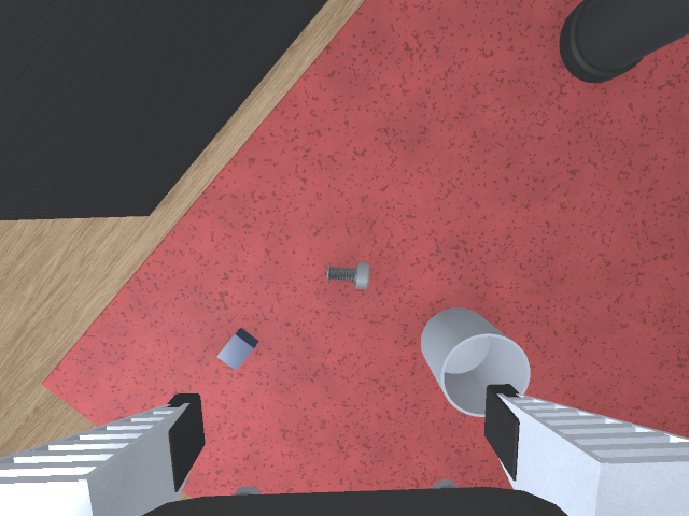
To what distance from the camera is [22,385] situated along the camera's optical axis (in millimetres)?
1127

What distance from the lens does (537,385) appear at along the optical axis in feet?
1.37

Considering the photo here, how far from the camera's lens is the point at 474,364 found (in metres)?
0.41

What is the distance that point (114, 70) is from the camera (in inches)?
21.69

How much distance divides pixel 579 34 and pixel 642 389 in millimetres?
441

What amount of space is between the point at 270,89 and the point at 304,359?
0.88 m

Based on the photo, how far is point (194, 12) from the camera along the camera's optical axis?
59.5cm

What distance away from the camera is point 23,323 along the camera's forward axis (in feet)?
3.58

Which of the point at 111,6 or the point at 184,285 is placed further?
the point at 111,6

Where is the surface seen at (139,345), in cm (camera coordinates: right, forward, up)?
(-26.4, 40.9, -11.3)

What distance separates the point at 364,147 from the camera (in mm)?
372

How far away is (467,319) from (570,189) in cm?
20.1

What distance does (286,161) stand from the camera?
1.229 ft

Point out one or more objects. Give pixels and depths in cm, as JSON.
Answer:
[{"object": "block", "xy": [238, 348], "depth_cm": 38.5}, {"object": "bolt", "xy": [354, 275], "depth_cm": 37.3}, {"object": "mug", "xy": [472, 358], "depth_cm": 40.7}]

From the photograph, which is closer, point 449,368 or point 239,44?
point 449,368

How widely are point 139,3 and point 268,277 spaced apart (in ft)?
1.62

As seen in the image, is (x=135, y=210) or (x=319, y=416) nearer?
(x=319, y=416)

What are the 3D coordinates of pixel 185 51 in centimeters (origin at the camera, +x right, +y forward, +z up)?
(-32.3, 64.7, 42.2)
